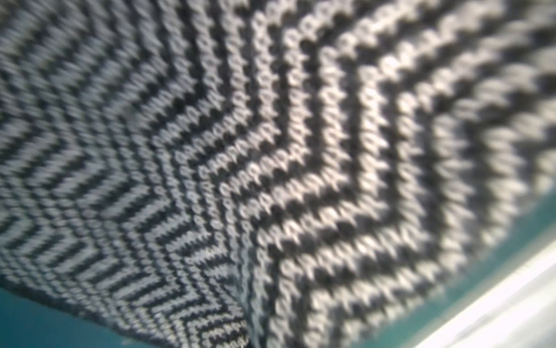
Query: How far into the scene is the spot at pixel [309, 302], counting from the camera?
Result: About 2.5 in.
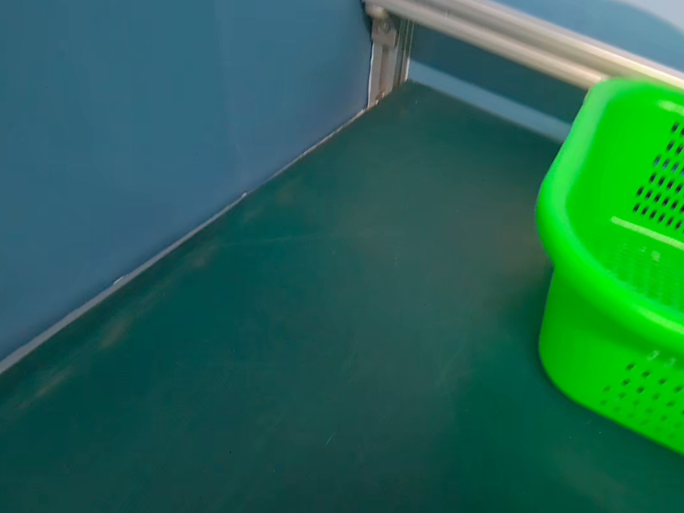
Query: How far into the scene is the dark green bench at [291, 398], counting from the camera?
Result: About 8.2 in.
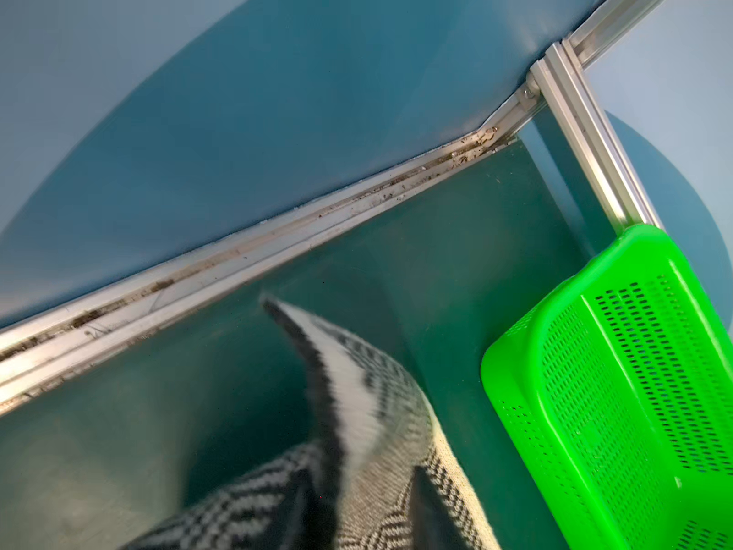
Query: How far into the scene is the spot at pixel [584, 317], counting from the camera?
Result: About 14.9 in.
